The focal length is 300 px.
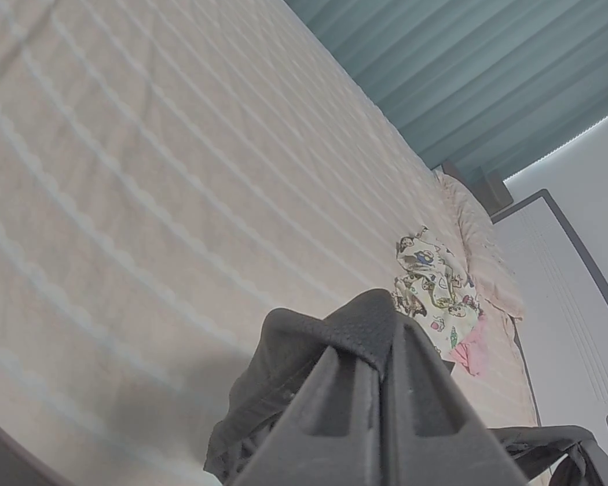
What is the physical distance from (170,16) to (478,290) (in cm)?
123.3

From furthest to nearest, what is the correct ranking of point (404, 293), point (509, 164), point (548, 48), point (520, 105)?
1. point (509, 164)
2. point (520, 105)
3. point (548, 48)
4. point (404, 293)

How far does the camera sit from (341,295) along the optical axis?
1.769 feet

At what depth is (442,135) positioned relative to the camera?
5.191ft

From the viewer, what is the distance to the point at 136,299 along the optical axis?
1.033 ft

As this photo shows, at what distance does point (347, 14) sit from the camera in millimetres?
1248

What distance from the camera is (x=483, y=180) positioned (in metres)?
1.666

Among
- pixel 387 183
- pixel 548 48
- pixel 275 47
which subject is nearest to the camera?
pixel 275 47

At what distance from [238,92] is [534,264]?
1.413 m

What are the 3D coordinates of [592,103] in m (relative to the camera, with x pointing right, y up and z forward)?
(1.713, 0.757, 1.127)

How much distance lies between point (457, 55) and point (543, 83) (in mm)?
558

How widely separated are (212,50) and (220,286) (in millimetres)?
490

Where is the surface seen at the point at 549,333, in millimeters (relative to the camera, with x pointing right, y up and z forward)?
(933, -425, 955)

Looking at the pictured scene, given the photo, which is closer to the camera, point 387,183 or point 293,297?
point 293,297

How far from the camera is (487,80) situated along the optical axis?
126.6 cm

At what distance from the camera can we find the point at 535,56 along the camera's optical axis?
3.536 feet

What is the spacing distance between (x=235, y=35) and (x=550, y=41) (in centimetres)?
160.5

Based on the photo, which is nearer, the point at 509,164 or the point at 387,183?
the point at 387,183

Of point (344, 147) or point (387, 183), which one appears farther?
point (387, 183)

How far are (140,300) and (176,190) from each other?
0.154m

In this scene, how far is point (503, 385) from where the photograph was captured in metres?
0.834

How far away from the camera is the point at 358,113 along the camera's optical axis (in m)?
1.025

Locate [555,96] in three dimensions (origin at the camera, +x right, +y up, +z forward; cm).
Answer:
(144.0, 79.2, 119.0)
